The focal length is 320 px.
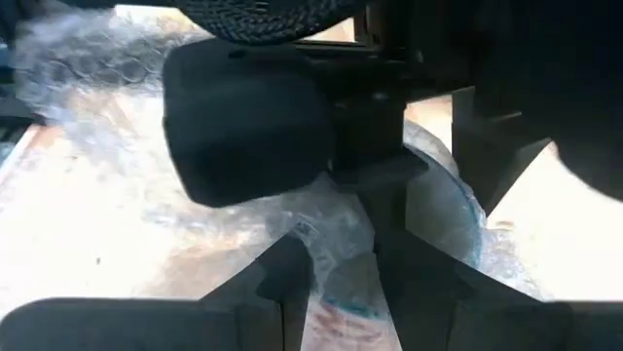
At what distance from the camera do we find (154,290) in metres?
0.194

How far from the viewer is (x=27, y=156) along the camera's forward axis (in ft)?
0.818

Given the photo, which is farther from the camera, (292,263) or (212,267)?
(212,267)

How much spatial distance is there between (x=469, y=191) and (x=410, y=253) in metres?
0.064

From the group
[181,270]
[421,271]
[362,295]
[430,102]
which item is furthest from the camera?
[430,102]

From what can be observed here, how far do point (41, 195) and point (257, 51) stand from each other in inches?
9.59

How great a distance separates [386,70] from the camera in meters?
0.089

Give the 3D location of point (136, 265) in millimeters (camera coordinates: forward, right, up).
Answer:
(203, -115, -57)

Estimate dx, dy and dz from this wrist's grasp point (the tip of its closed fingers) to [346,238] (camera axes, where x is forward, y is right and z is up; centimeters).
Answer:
(0.4, 0.1, -0.3)

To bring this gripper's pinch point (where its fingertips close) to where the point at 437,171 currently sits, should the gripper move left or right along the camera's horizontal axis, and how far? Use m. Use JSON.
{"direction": "right", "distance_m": 0.039}

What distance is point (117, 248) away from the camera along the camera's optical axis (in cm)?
20.9

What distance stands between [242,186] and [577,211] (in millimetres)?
312

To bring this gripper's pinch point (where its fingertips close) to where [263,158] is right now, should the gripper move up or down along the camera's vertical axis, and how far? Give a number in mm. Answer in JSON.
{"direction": "up", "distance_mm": 23}

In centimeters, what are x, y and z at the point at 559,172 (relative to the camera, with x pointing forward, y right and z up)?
(29.7, 23.3, 0.5)

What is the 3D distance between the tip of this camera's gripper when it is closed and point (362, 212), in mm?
11

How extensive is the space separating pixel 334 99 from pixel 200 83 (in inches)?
1.37

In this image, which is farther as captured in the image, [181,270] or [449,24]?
[181,270]

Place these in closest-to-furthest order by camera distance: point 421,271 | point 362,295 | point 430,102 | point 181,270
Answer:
point 421,271 → point 362,295 → point 181,270 → point 430,102

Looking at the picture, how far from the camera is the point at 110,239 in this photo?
0.698ft

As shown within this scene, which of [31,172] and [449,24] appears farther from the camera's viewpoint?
[31,172]

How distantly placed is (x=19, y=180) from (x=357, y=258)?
0.876ft

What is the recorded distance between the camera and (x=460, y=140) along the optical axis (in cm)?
14.0

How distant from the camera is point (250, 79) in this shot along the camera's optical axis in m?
0.073

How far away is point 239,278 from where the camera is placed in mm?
64

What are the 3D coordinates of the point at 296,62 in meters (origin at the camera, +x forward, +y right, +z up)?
(0.076, -0.004, 0.027)

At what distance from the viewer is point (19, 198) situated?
225mm

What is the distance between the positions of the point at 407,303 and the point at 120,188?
0.771 feet
